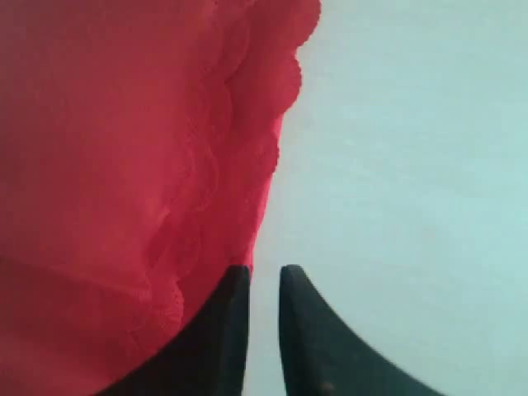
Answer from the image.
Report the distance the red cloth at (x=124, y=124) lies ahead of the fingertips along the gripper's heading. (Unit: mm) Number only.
130

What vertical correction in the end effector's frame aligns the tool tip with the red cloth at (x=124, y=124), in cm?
2.3 up

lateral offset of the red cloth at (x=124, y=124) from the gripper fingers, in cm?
7.9 left

